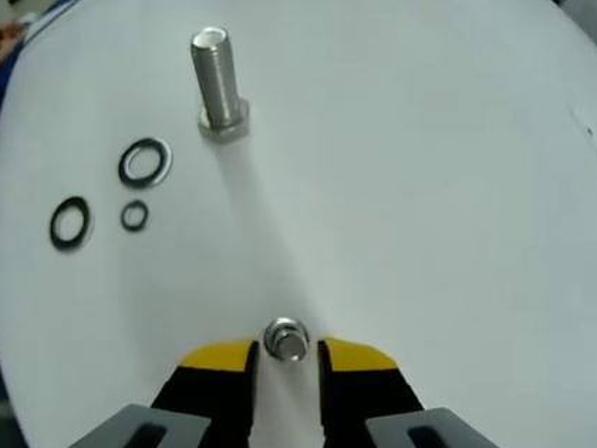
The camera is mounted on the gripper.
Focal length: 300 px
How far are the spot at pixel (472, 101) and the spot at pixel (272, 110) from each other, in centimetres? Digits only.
16.2
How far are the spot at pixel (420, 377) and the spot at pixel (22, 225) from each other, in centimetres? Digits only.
26.0
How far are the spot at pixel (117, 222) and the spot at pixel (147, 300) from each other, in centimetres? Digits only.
4.9
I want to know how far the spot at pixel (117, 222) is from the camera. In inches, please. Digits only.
5.8
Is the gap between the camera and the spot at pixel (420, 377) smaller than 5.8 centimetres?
No
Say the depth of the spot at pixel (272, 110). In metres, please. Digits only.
0.180
